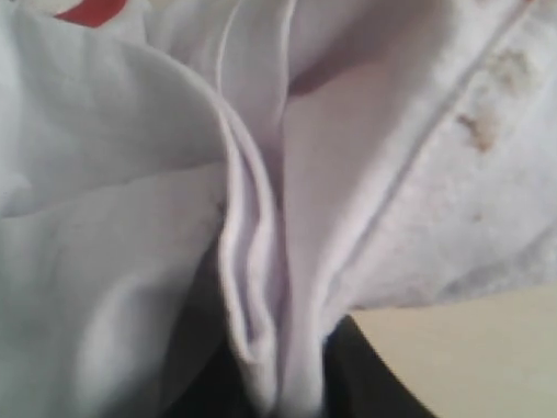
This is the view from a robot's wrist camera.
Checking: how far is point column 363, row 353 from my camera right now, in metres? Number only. 0.098
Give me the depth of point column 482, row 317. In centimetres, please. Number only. 17.2
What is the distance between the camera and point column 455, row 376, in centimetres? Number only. 16.9
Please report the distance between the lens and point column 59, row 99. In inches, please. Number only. 5.9
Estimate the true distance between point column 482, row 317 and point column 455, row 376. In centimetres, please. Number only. 2.1
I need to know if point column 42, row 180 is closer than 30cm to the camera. yes
